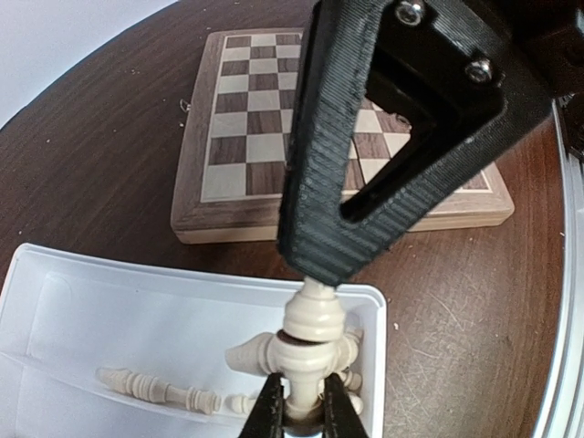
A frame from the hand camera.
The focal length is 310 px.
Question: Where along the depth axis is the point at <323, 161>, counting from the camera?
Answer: 2.4 in

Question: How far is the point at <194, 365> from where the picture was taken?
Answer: 7.0 in

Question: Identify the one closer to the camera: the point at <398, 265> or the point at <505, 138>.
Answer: the point at <505, 138>

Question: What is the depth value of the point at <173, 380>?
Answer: 6.8 in

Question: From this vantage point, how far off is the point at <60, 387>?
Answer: 6.2 in

